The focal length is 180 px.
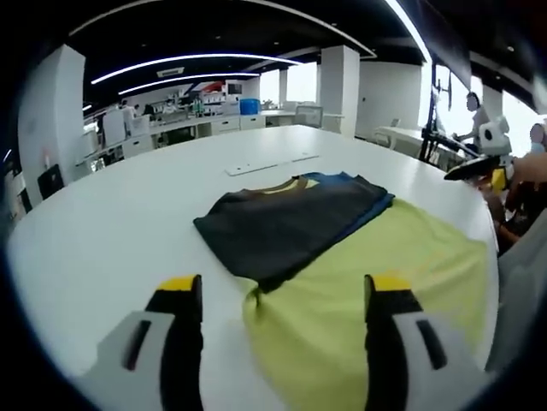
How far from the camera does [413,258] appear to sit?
0.601 ft

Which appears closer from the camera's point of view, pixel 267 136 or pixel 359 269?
pixel 359 269

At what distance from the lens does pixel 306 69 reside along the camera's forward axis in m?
4.71

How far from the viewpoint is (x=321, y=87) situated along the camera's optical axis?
3918 millimetres

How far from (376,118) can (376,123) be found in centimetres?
15.1

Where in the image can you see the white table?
(112, 223)

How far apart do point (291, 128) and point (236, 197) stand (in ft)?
2.84

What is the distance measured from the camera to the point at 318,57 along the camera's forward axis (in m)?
4.16

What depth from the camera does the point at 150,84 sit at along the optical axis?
3788 millimetres

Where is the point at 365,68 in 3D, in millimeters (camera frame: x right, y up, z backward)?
(2420, 3840, -3732)

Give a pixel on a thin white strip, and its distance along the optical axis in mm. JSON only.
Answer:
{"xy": [269, 162], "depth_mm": 480}

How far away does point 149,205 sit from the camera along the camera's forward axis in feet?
0.95

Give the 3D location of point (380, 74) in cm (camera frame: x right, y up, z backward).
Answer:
(274.4, 351.3, -349.5)

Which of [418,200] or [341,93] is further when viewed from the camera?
[341,93]

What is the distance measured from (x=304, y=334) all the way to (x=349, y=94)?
4.81 m

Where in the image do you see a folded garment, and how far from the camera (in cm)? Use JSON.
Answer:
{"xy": [286, 223], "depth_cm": 23.9}

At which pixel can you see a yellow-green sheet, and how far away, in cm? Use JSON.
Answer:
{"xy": [342, 308], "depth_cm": 13.9}

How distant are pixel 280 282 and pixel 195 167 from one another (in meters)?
0.42

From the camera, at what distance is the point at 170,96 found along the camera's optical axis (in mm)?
4539

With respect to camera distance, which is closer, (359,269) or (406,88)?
(359,269)

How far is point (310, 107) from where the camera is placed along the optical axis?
2.55m
